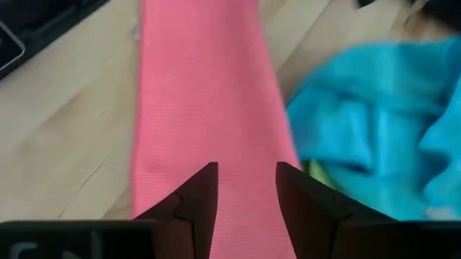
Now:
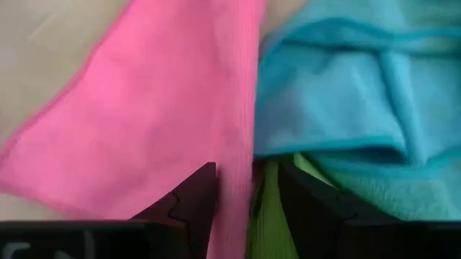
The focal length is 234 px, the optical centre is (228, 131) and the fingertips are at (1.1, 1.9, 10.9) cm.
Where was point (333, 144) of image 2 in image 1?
[332, 158]
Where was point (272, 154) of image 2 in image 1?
[300, 157]
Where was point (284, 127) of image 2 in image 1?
[309, 142]
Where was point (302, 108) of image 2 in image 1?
[320, 131]
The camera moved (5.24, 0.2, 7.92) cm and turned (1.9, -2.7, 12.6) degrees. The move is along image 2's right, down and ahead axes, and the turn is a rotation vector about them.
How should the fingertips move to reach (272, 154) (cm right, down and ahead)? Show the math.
In image 1: (300, 157)
Lens distortion: small
Corrected for the turn = (300, 157) rotated by (-1.9, 2.7, -12.6) degrees = (317, 147)
Shift in x = 317 - 272 = 45 px
Pixels from centre = 317 - 228 = 89 px
Depth = (focal length · move right - pixels from centre · move ahead) / shift = (234 · 5.24 - 89 · 7.92) / 45 = (1226.16 - 704.88) / 45 = 521.28 / 45 = 11.6 cm
Right of the camera = (x - centre x) · depth / focal length = (272 - 228) · 11.6 / 234 = 2.2 cm
Down from the camera = (y - centre y) · depth / focal length = (154 - 131) · 11.6 / 234 = 1.1 cm
Offset = (right, down, depth) - fingertips = (2.2, 1.1, 11.6) - (1.1, 1.9, 10.9) = (1.1, -0.8, 0.7) cm
Would the fingertips close on that exact spot? maybe
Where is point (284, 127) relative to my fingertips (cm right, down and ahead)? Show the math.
In image 1: (309, 142)
Lens distortion: small
Corrected for the turn = (309, 142) rotated by (-1.9, 2.7, -12.6) degrees = (323, 130)
Shift in x = 323 - 284 = 39 px
Pixels from centre = 323 - 228 = 95 px
Depth = (focal length · move right - pixels from centre · move ahead) / shift = (234 · 5.24 - 95 · 7.92) / 39 = (1226.16 - 752.4) / 39 = 473.76 / 39 = 12.1 cm
Right of the camera = (x - centre x) · depth / focal length = (284 - 228) · 12.1 / 234 = 2.9 cm
Down from the camera = (y - centre y) · depth / focal length = (127 - 131) · 12.1 / 234 = -0.2 cm
Offset = (right, down, depth) - fingertips = (2.9, -0.2, 12.1) - (1.1, 1.9, 10.9) = (1.8, -2.1, 1.2) cm
Would the fingertips close on that exact spot? no
